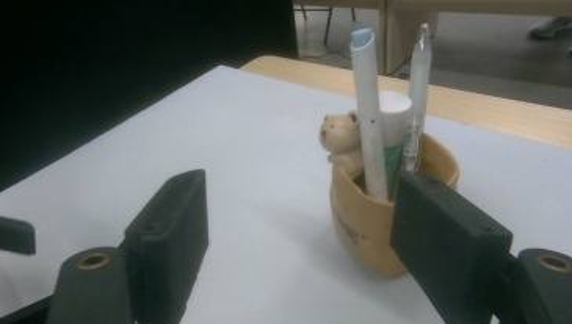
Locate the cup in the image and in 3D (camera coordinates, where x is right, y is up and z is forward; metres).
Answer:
[364,223], at (0.048, -0.038, 0.212)

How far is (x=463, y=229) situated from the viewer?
7.2 cm

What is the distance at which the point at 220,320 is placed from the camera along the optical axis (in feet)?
0.76

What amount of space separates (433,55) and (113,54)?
1632mm

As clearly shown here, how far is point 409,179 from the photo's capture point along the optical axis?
94 millimetres

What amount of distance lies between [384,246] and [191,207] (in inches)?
6.37

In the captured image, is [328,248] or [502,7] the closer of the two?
[328,248]

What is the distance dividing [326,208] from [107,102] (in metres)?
0.95

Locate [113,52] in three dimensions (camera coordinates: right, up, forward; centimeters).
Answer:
(-51.4, 32.7, 99.2)

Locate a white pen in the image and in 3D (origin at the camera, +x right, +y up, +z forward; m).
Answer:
(365,107), at (0.045, 0.031, 0.198)

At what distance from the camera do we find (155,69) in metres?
1.10

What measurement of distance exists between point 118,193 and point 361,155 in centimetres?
27.2

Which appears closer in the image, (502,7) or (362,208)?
(362,208)

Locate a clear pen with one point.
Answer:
(416, 99)

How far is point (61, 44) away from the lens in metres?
0.89

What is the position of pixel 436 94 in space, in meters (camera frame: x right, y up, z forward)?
(0.191, 0.085, 0.444)

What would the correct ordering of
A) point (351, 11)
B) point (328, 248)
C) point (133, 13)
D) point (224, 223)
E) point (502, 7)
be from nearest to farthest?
1. point (328, 248)
2. point (224, 223)
3. point (133, 13)
4. point (502, 7)
5. point (351, 11)

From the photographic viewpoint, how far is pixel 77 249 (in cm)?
30.4

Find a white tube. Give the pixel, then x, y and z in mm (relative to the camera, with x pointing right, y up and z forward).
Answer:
(394,119), at (64, 25, 206)

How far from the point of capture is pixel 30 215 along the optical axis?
0.35 metres

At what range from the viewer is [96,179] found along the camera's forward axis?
384 millimetres
